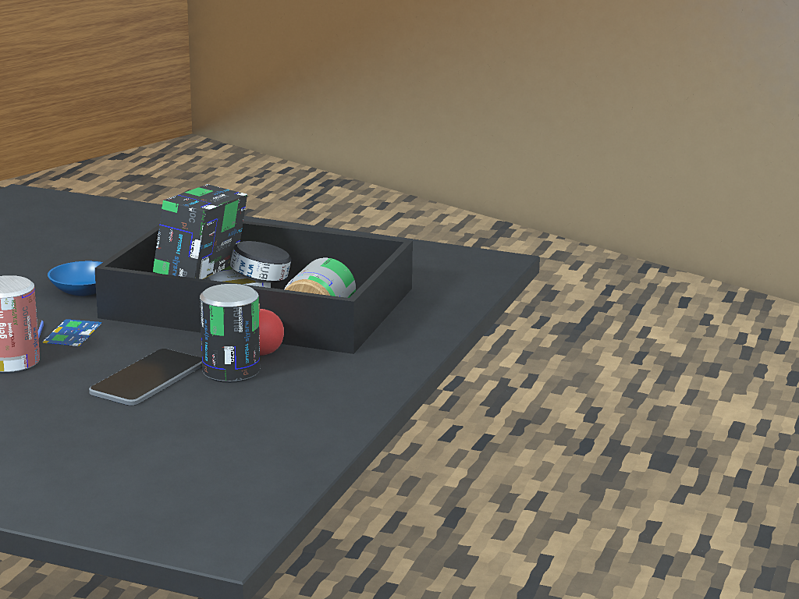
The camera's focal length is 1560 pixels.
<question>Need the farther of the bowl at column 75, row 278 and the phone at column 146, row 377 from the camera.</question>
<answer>The bowl</answer>
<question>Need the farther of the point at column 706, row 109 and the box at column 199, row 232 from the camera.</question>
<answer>The point at column 706, row 109</answer>
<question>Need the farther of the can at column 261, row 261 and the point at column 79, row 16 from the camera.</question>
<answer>The point at column 79, row 16</answer>
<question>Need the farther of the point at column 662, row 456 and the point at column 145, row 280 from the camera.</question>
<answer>The point at column 662, row 456</answer>
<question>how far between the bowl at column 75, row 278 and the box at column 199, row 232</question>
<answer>Around 0.27 m</answer>
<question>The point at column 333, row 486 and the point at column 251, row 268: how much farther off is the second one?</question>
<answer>Around 0.48 m</answer>
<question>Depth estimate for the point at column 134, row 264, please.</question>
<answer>Around 2.25 m</answer>
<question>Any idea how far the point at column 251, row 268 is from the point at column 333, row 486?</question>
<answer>Around 0.56 m</answer>
